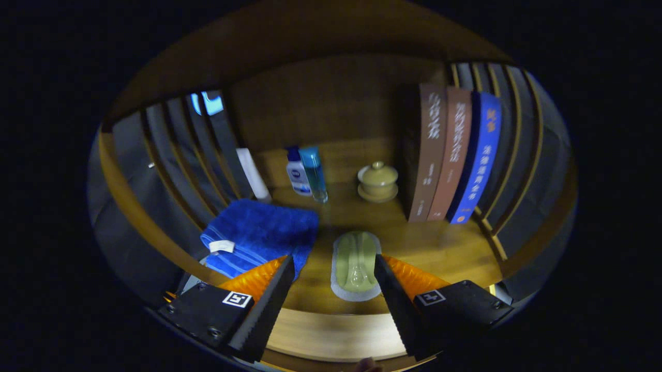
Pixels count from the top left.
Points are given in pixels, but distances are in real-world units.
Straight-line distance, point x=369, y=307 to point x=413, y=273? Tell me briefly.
Point x=369, y=307 and point x=413, y=273 are 5.2 inches apart.
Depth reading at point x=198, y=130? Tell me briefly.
Point x=198, y=130 is at a depth of 9.3 inches.
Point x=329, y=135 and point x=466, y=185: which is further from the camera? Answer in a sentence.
Between point x=466, y=185 and point x=329, y=135, the one that lies farther from the camera is point x=329, y=135.
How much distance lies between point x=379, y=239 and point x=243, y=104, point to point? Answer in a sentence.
The real-world distance between point x=379, y=239 and point x=243, y=104 is approximately 17.9 inches.
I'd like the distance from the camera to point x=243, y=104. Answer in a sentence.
Relative to the camera, point x=243, y=104 sits at a depth of 12.4 inches.
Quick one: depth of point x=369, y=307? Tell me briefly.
The camera depth at point x=369, y=307 is 6.8 inches.
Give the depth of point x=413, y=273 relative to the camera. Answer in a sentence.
From the viewpoint of this photo, point x=413, y=273 is 4.0 inches away.
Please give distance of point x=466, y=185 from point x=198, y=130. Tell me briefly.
distance from point x=466, y=185 to point x=198, y=130 is roughly 19.8 inches
